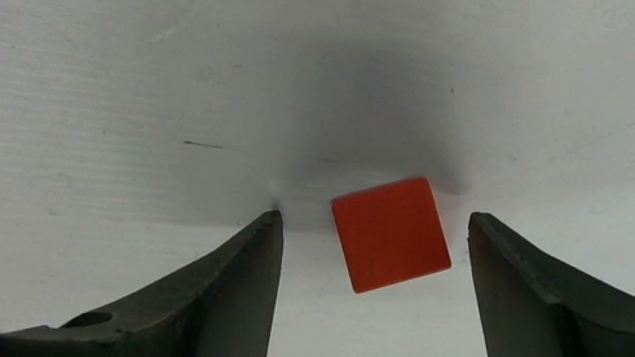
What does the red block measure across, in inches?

1.1in

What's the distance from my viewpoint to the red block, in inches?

5.6in

